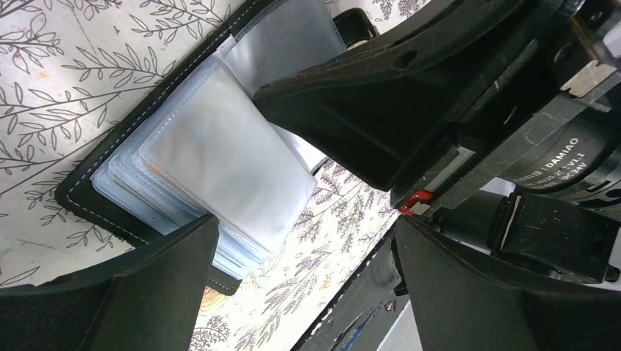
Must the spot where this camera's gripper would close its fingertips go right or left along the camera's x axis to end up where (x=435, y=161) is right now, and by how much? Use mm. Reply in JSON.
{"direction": "right", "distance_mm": 51}

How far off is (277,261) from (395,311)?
0.207 metres

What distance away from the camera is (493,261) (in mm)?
88

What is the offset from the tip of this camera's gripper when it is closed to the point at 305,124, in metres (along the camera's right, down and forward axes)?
(-0.001, -0.045, 0.006)

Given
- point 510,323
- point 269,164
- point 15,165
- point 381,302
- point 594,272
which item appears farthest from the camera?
point 381,302

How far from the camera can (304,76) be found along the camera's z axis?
0.142 metres

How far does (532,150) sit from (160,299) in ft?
0.450

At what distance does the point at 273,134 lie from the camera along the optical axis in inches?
6.57

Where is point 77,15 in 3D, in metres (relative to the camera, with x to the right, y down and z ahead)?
(-0.083, -0.058, 0.110)

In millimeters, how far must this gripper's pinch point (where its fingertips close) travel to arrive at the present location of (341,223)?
107

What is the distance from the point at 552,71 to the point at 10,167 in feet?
0.569

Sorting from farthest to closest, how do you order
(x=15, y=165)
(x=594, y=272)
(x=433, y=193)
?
(x=594, y=272)
(x=433, y=193)
(x=15, y=165)

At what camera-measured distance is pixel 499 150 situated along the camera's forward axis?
0.109m

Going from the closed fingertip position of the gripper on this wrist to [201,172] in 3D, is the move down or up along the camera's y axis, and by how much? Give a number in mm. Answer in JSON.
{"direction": "up", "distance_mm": 21}

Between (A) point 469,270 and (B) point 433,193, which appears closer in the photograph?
(A) point 469,270

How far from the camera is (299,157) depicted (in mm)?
188

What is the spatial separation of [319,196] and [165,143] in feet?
0.399

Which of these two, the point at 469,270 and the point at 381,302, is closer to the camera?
the point at 469,270

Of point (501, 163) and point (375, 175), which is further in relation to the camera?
point (375, 175)

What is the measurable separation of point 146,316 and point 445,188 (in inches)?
4.62

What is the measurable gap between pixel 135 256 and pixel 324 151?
9.7cm

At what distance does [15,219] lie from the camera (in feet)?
0.363

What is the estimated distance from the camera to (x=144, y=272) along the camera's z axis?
82 mm

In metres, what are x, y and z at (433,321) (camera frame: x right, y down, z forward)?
(0.040, 0.047, 0.103)

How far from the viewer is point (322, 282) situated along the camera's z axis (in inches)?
9.90

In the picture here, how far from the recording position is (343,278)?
0.272 meters

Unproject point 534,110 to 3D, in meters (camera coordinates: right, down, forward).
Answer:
(0.068, -0.021, 0.095)
